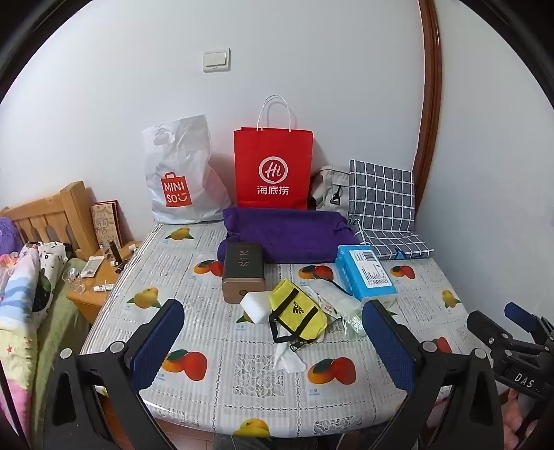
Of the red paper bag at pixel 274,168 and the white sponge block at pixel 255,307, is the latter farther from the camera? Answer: no
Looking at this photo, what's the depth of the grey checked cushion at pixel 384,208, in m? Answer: approx. 0.612 meters
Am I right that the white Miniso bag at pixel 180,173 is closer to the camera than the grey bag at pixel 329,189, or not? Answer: yes
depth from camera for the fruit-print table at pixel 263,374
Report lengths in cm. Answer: approx. 29.0 centimeters
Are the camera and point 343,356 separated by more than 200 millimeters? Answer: yes
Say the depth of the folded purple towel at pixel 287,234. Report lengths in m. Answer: approx. 0.604 meters
